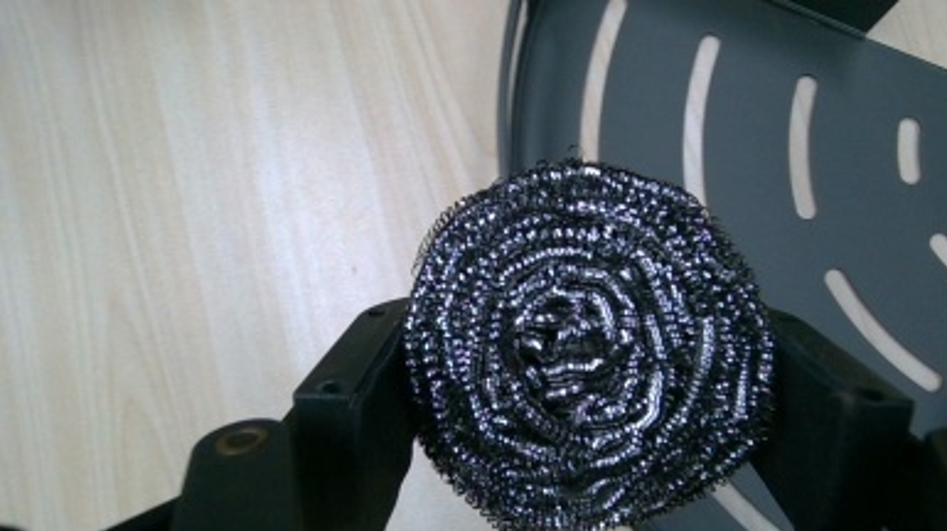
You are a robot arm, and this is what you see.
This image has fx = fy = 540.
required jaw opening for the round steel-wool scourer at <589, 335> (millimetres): 45
